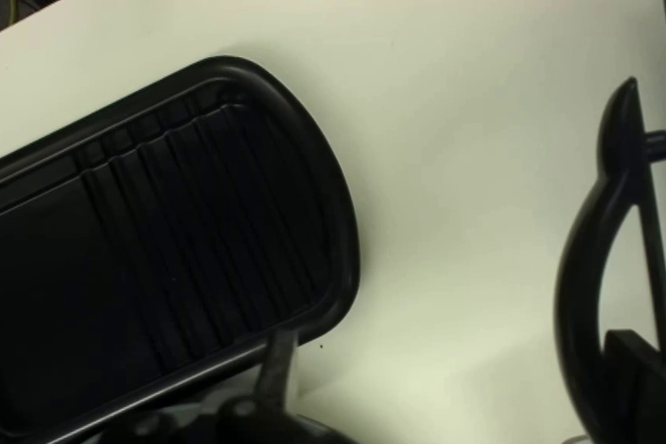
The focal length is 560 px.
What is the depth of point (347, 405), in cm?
30.4
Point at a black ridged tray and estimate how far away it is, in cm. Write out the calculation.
Pixel: (113, 231)
Edges: (50, 135), (169, 395)
Apparent span = sqrt((169 - 50)**2 + (395 - 135)**2) = 286 px
Actual span ~ 15.0 cm
Distance from the camera = focal length * actual span / apparent span = 560 * 15.0 / 286 = 29.4 cm
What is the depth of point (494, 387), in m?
0.298
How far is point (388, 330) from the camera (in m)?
0.305
